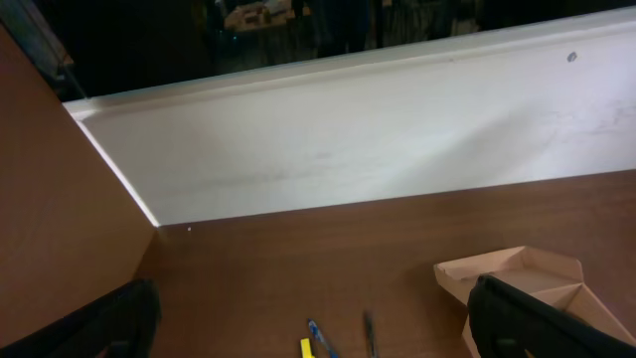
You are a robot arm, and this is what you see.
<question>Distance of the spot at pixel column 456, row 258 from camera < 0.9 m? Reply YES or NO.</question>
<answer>YES.</answer>
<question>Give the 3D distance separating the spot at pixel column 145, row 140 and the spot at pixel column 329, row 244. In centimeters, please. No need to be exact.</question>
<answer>About 50 cm.</answer>
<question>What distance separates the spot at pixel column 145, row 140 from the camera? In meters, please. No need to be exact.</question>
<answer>About 0.76 m.</answer>
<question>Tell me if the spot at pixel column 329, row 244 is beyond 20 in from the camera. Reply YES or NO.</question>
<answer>YES.</answer>
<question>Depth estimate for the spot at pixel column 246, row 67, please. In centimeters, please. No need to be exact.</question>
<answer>About 71 cm.</answer>
